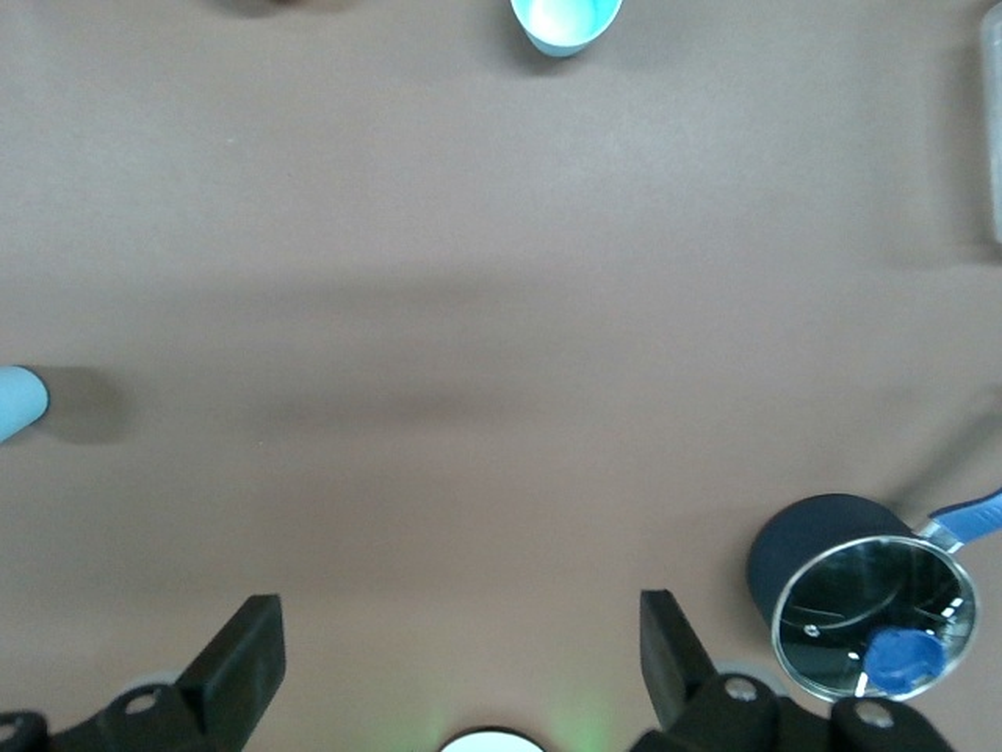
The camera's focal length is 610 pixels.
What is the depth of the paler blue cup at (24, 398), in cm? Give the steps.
True size ≈ 5.4 cm
Edge pixels: (24, 368), (24, 426)
Apparent size = 426 - 368 = 58 px
Depth = focal length × true size / apparent size = 610 × 5.4 / 58 = 56.8 cm
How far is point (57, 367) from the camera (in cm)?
57.7
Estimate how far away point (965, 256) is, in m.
0.509
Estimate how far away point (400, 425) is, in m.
0.576
